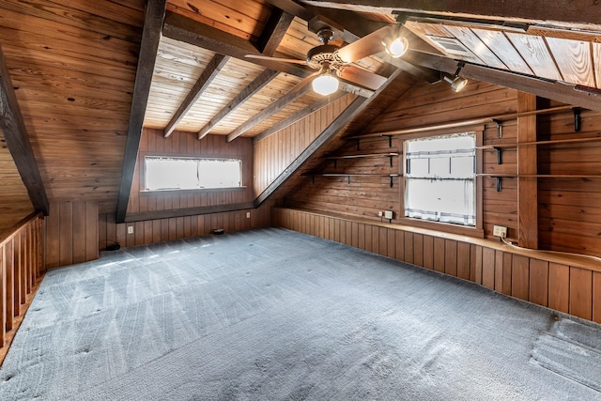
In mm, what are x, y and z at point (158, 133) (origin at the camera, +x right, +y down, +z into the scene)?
(-2640, -1237, 4945)

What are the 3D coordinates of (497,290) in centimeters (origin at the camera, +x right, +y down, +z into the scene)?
(222, 102, 300)

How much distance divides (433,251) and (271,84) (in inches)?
123

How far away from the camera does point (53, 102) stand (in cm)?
242

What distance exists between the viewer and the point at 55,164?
322 centimetres

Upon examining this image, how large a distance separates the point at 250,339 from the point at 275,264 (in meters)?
1.76

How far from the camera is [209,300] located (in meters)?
2.83

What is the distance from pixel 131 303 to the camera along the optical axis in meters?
2.74

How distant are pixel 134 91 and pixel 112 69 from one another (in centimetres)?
22

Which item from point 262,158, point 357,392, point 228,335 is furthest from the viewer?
point 262,158

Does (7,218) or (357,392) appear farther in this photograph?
(7,218)

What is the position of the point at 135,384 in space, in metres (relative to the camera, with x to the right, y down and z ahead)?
(-1.05, 1.17, 1.70)

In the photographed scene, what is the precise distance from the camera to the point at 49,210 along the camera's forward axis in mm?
3750

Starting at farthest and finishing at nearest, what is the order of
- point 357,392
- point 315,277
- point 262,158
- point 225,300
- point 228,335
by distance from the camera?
1. point 262,158
2. point 315,277
3. point 225,300
4. point 228,335
5. point 357,392

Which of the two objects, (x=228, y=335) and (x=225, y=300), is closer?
(x=228, y=335)

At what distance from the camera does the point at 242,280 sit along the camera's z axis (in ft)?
11.0

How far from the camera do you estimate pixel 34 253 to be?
11.0 feet

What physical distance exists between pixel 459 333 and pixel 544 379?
22.0 inches

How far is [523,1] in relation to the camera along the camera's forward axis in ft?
2.72

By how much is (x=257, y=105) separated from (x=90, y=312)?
3.37 metres

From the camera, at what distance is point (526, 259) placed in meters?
2.80

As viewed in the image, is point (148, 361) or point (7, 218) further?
point (7, 218)

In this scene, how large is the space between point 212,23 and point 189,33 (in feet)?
0.78
